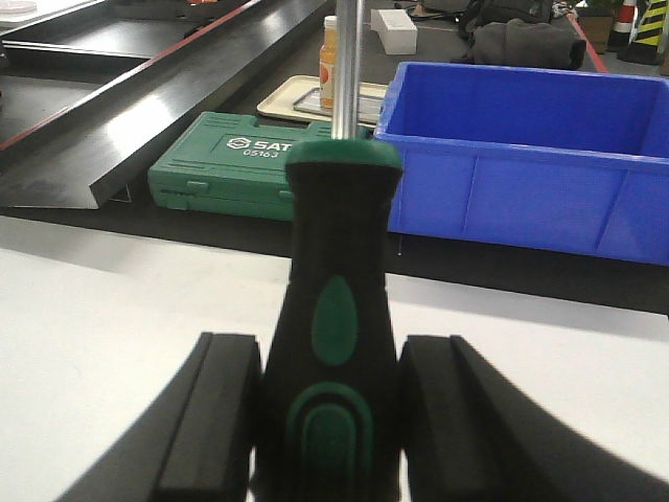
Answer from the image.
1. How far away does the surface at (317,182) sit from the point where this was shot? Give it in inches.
~3.9 in
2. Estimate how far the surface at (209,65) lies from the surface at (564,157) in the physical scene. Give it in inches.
~41.6 in
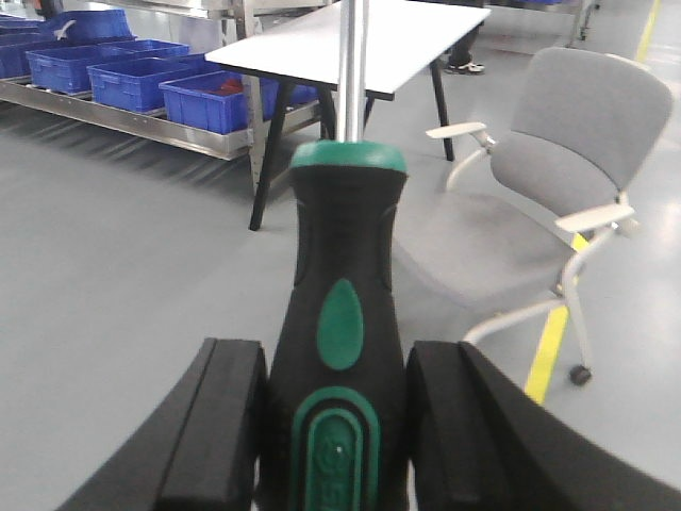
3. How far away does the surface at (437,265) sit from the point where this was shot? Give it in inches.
~50.1 in
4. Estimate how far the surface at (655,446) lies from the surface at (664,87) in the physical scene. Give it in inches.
~35.1 in
